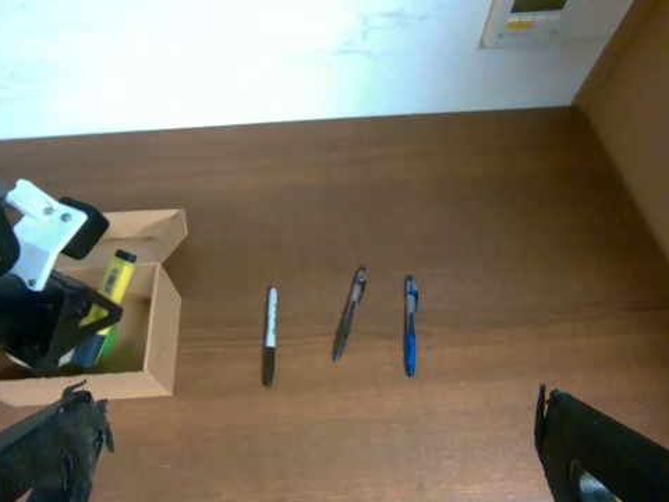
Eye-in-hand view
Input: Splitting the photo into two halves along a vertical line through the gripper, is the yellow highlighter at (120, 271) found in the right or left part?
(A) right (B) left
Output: B
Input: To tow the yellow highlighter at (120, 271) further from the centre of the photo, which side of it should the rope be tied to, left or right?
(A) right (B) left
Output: B
